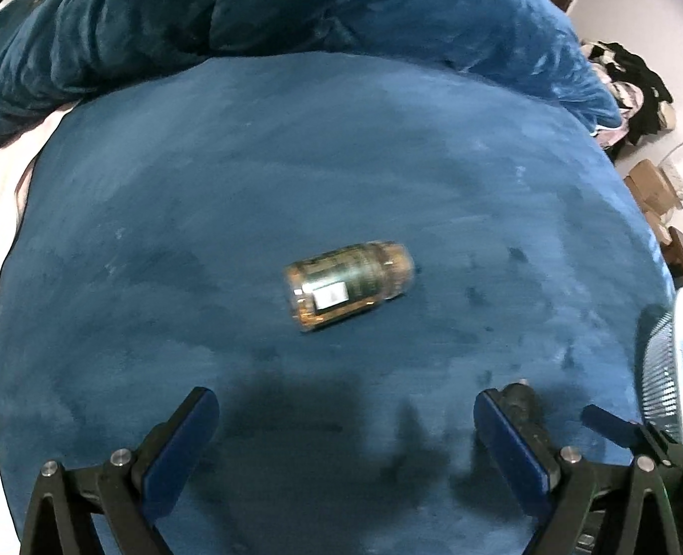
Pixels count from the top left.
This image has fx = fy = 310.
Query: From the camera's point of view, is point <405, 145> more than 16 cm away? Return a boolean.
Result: true
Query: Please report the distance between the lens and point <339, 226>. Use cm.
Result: It's roughly 25.6 cm from the lens.
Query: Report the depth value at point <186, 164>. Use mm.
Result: 278 mm from the camera.
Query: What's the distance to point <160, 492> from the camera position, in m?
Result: I'd estimate 0.059 m.
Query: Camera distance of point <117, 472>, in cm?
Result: I'd estimate 5.4 cm.
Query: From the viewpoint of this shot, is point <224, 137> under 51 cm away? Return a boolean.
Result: true
